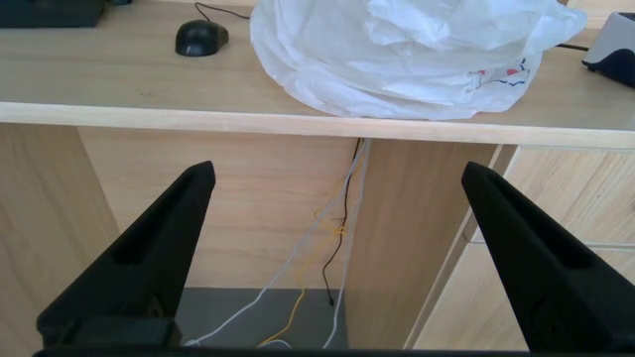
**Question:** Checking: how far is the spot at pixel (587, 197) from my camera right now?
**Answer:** 32.3 cm

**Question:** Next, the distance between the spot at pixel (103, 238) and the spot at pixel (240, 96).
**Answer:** 77.2 cm

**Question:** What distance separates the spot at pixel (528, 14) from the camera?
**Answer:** 16.7 cm

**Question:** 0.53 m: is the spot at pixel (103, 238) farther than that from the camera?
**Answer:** Yes

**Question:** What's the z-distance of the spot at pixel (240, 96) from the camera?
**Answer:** 29.6 cm

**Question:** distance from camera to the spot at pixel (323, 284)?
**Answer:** 108.7 cm

